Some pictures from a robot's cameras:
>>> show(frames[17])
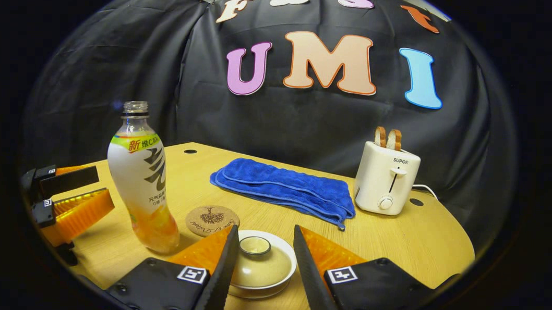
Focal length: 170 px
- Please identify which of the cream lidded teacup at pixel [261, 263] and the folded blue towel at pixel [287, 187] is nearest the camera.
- The cream lidded teacup.
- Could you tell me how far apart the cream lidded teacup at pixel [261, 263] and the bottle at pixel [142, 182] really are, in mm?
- 134 mm.
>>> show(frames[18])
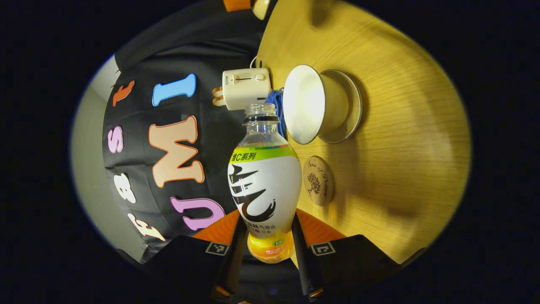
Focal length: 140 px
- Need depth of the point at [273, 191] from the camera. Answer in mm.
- 86 mm.
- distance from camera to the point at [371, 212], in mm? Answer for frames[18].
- 110 mm.
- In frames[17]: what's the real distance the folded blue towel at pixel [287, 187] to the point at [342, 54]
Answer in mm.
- 647 mm.
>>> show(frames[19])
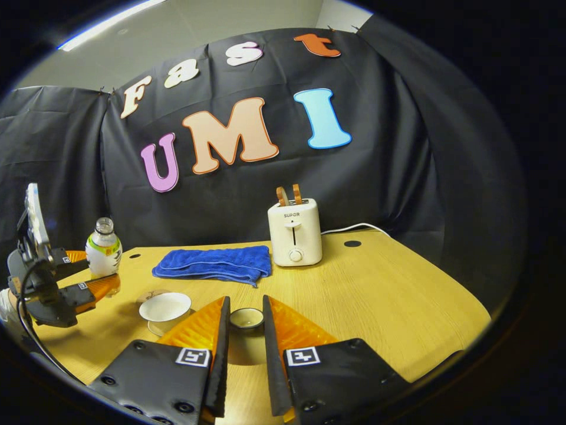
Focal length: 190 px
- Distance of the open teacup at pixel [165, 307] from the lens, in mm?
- 224 mm.
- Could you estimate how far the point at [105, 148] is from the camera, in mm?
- 813 mm.
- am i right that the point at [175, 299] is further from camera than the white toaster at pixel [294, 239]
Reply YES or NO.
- NO.
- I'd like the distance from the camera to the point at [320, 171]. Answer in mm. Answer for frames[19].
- 699 mm.
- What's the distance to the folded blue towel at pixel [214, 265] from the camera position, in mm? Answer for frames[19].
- 461 mm.
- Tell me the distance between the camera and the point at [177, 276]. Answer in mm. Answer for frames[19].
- 435 mm.
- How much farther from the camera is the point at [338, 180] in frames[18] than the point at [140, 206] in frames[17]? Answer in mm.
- 52 mm.
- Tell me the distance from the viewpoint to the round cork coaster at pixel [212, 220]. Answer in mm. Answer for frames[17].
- 256 mm.
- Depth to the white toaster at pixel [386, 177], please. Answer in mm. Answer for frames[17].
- 306 mm.
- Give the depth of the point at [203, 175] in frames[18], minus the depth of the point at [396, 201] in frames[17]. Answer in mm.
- 297 mm.
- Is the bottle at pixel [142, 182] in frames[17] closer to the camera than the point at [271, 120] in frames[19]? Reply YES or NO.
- YES.
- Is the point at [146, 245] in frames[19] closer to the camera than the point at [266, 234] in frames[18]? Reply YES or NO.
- NO.
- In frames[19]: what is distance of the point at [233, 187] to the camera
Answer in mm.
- 789 mm.
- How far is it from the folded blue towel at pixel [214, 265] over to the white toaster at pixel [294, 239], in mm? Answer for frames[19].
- 228 mm.
